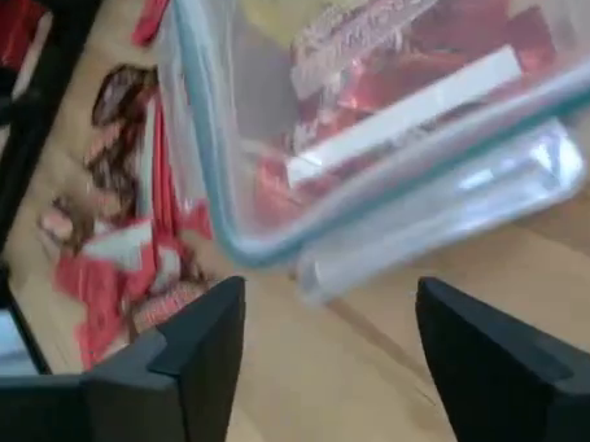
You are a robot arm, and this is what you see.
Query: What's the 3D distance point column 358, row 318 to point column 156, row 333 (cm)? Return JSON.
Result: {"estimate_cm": 17.0}
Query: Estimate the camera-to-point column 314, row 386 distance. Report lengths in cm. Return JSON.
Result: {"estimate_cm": 23.9}
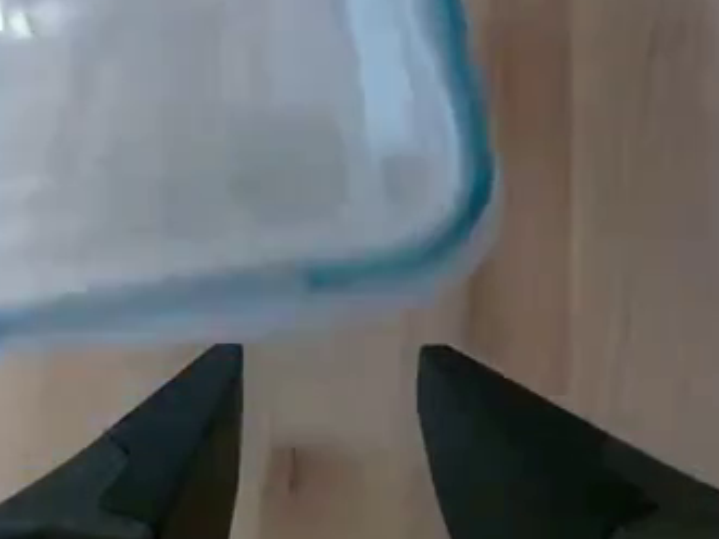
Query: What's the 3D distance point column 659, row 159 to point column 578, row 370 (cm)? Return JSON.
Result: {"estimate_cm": 7.6}
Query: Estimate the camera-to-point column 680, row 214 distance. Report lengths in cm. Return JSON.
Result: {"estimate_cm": 23.3}
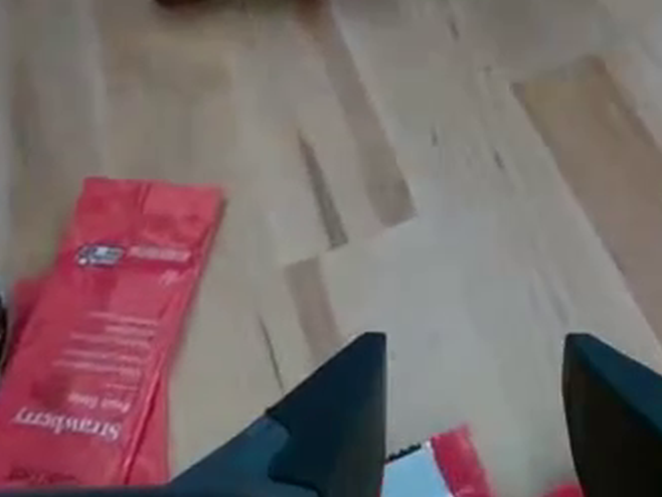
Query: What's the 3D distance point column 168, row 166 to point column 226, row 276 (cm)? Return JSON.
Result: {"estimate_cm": 5.1}
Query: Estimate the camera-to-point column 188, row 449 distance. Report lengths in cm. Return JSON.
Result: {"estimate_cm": 17.8}
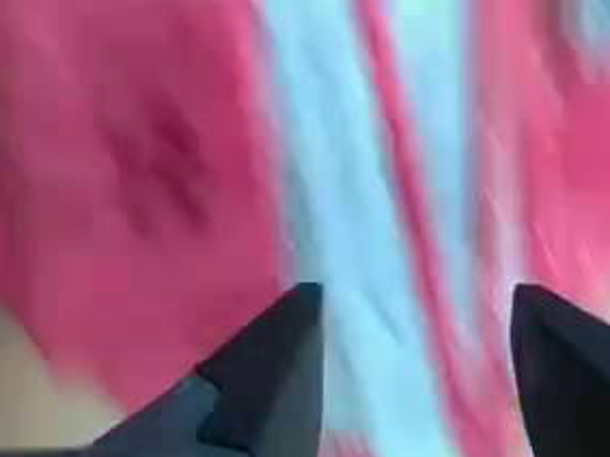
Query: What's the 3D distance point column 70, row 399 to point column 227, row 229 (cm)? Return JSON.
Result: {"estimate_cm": 5.0}
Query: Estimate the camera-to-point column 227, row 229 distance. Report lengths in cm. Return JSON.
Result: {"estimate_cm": 14.1}
